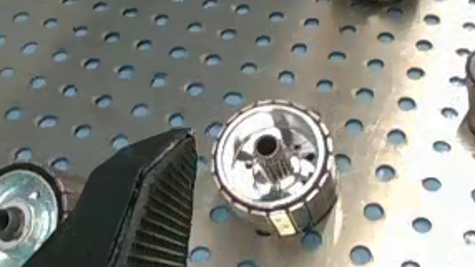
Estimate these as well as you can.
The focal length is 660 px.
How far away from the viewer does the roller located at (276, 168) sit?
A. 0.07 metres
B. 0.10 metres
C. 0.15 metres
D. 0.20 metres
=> D
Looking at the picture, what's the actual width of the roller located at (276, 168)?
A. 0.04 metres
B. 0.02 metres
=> A
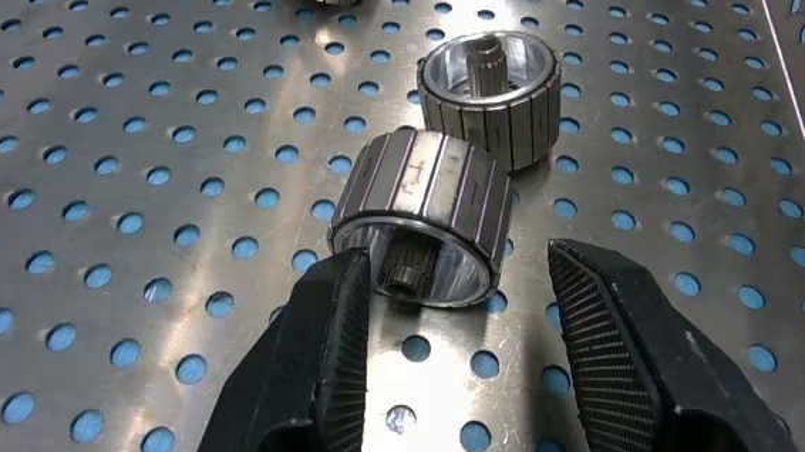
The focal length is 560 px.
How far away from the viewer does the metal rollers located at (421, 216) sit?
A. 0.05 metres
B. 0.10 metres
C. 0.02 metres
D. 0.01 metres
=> B
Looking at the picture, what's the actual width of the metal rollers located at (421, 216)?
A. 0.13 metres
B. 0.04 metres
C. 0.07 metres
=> B
